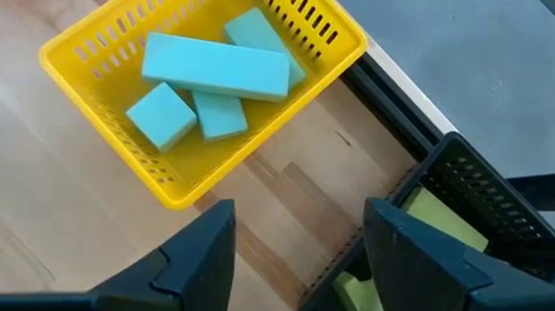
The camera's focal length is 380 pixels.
What distance lies between the black bin at [486, 210] and the tips of the gripper, in inches? Number only. -> 8
The gripper needs to line up with the yellow bin at [133, 68]; what side-to-side move does that take, in inches? Number only. Count left as positive. -> +4
How far does the hand have to reach forward to get level with the yellow bin at [133, 68], in inches? Number only. -> 6
Homework: given the wrist camera view, must the robot's hand move up or down to point directly at the yellow bin at [133, 68]? -> up
